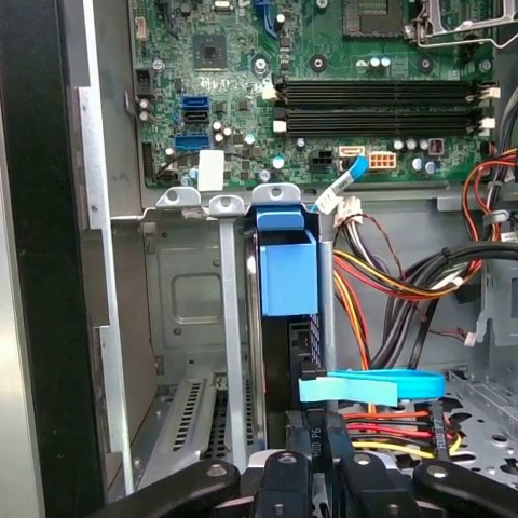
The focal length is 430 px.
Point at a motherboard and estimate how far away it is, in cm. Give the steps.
Location: (296, 86)
Endpoints: (135, 94), (486, 94)
Size in pixels = 486 − 135 = 351 px
Actual size ≈ 23.0 cm
Distance = focal length × actual size ÷ size in pixels = 430 × 23.0 ÷ 351 = 28.2 cm
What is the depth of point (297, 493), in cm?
9.6
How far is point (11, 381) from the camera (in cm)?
30.2
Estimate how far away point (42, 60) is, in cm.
12.4
